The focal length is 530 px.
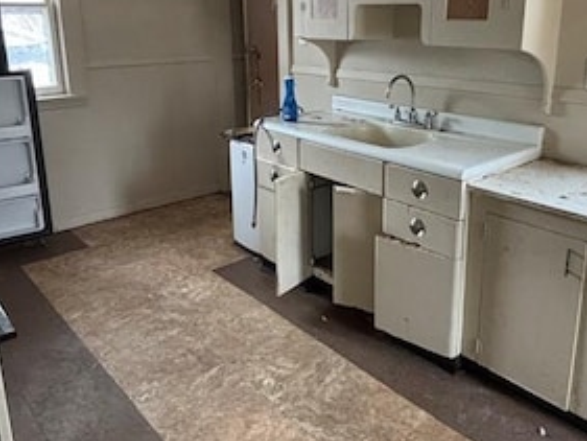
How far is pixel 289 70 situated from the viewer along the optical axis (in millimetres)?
3587

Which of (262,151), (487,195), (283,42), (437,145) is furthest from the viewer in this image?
(283,42)

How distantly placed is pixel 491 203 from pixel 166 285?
1.93 m

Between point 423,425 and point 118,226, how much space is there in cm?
274

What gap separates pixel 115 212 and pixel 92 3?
154 cm

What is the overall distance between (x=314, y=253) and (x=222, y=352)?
29.8 inches

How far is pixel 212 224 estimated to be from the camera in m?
4.04

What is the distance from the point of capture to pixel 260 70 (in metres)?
4.31

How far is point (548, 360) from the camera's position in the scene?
2033mm

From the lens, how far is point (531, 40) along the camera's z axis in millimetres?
2044

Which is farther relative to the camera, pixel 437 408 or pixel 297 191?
pixel 297 191

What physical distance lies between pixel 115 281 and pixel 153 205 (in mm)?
1238

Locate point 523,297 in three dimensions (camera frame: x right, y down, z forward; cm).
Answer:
(89, 28, 205)

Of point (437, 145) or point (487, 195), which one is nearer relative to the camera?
point (487, 195)

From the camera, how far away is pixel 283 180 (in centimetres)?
262

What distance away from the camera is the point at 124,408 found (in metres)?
2.27

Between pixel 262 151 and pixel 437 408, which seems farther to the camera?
pixel 262 151

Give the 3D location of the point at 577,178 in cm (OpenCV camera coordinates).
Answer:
(117, -18, 210)

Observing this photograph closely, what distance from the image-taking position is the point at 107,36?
12.4 feet

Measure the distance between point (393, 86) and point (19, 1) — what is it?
99.4 inches

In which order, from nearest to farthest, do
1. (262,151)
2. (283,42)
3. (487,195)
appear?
(487,195) → (262,151) → (283,42)

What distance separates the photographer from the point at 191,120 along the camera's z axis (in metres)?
4.39

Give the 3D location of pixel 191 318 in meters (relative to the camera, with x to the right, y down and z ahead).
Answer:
(-0.50, 0.47, 2.85)
